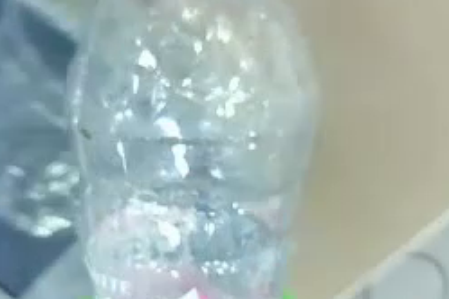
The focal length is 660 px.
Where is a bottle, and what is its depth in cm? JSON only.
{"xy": [192, 78], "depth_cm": 10.2}
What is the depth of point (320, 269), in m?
0.371
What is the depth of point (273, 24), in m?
0.107
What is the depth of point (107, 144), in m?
0.110
